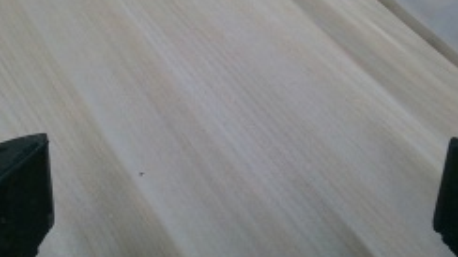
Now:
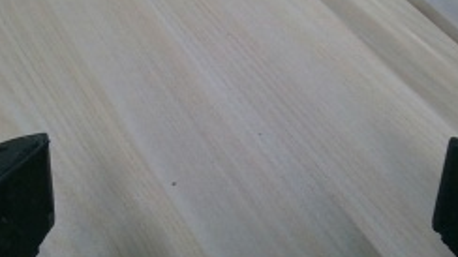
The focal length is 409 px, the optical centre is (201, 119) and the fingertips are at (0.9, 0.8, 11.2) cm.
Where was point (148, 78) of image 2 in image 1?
[117, 73]
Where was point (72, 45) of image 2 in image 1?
[42, 43]
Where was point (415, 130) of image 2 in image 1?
[376, 118]
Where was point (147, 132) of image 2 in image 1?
[115, 124]
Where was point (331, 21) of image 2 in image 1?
[295, 14]
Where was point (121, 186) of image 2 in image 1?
[91, 180]
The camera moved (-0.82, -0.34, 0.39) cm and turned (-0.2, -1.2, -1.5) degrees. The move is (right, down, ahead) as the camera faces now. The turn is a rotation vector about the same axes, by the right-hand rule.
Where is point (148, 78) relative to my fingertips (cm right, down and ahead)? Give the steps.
In image 1: (117, 73)
Lens distortion: small
Corrected for the turn = (117, 73) rotated by (0.2, 1.2, 1.5) degrees = (127, 70)
Shift in x = 127 - 148 = -21 px
Pixels from centre = 127 - 201 = -74 px
Depth = (focal length * move right - pixels from centre * move ahead) / shift = (409 * (-0.82) - (-74) * 0.39) / (-21) = (-335.38 - (-28.86)) / (-21) = -306.52 / (-21) = 14.6 cm
Right of the camera = (x - centre x) * depth / focal length = (148 - 201) * 14.6 / 409 = -1.9 cm
Down from the camera = (y - centre y) * depth / focal length = (78 - 119) * 14.6 / 409 = -1.5 cm
From the fingertips = (right, down, depth) - fingertips = (-1.9, -1.5, 14.6) - (0.9, 0.8, 11.2) = (-2.8, -2.3, 3.4) cm
Would closing now pinch that exact spot? no
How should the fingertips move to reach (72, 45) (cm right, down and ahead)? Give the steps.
In image 1: (42, 43)
Lens distortion: small
Corrected for the turn = (42, 43) rotated by (0.2, 1.2, 1.5) degrees = (54, 38)
Shift in x = 54 - 72 = -18 px
Pixels from centre = 54 - 201 = -147 px
Depth = (focal length * move right - pixels from centre * move ahead) / shift = (409 * (-0.82) - (-147) * 0.39) / (-18) = (-335.38 - (-57.33)) / (-18) = -278.05 / (-18) = 15.4 cm
Right of the camera = (x - centre x) * depth / focal length = (72 - 201) * 15.4 / 409 = -4.9 cm
Down from the camera = (y - centre y) * depth / focal length = (45 - 119) * 15.4 / 409 = -2.8 cm
From the fingertips = (right, down, depth) - fingertips = (-4.9, -2.8, 15.4) - (0.9, 0.8, 11.2) = (-5.8, -3.6, 4.2) cm
Would closing now pinch that exact spot? no
